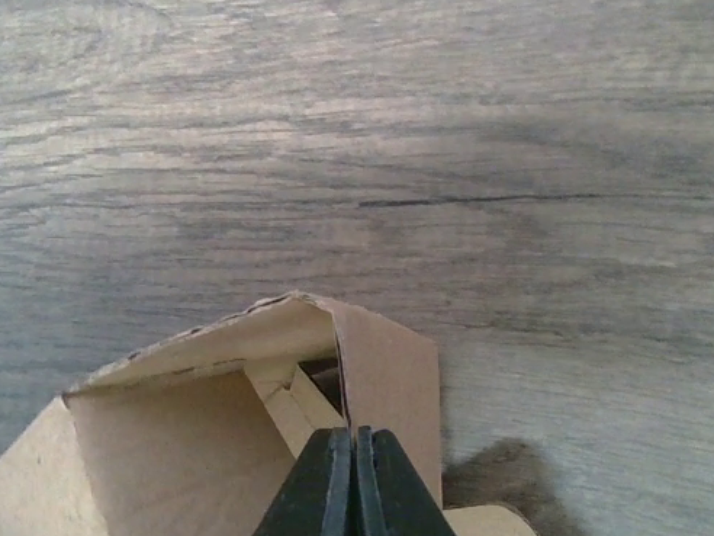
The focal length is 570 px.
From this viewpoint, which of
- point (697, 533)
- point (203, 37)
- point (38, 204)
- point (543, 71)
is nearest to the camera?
point (697, 533)

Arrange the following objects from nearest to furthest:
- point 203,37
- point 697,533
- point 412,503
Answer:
point 412,503, point 697,533, point 203,37

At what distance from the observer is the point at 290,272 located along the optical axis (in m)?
0.20

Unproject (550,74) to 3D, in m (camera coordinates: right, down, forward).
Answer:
(0.060, -0.060, 0.176)

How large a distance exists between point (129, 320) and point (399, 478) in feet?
0.57

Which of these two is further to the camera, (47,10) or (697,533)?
(47,10)

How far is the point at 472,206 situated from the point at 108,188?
14.6 cm

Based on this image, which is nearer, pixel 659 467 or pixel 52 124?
pixel 659 467

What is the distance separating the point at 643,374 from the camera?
162mm

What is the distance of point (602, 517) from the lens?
162 mm

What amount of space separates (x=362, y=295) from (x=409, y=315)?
0.058ft

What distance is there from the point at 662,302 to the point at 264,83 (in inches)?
5.94

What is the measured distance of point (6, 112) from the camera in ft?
0.82

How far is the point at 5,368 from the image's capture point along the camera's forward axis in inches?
9.35

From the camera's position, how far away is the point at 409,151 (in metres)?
0.19

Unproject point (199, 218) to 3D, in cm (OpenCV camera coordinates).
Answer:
(-5.9, -1.9, 21.2)

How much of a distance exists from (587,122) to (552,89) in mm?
15

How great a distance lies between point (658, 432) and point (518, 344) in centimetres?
4.4

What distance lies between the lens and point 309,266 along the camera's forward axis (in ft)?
0.64

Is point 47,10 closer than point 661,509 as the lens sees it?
No

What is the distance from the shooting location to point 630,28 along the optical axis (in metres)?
0.17

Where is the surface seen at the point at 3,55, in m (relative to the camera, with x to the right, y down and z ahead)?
(-0.163, -0.098, 0.252)

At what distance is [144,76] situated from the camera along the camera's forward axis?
226 mm
